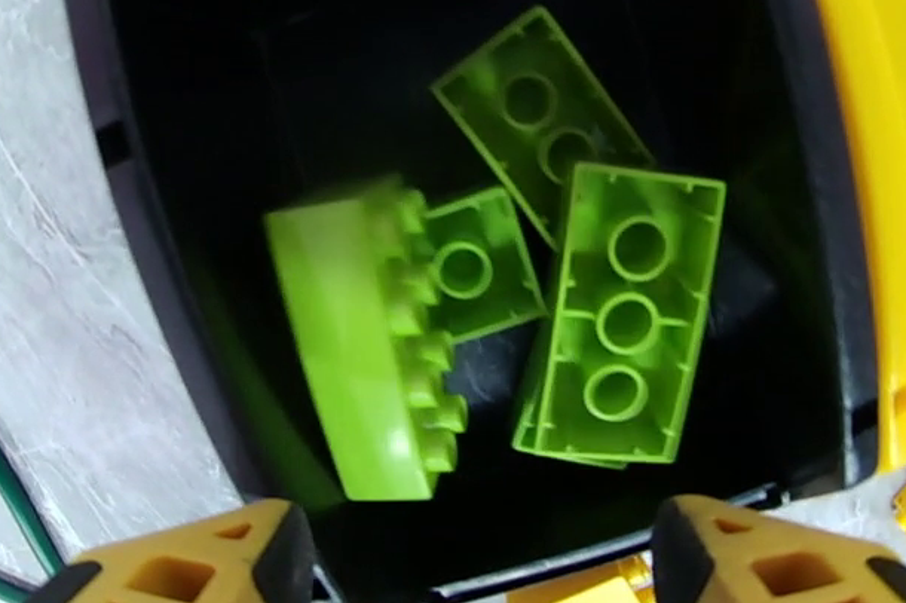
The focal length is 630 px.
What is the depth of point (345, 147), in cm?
16.4
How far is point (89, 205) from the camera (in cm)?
16.8
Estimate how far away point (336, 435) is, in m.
0.12
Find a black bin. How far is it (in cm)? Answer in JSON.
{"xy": [266, 30], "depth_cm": 15.6}
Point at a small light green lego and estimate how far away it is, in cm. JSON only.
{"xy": [526, 100], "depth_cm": 14.3}
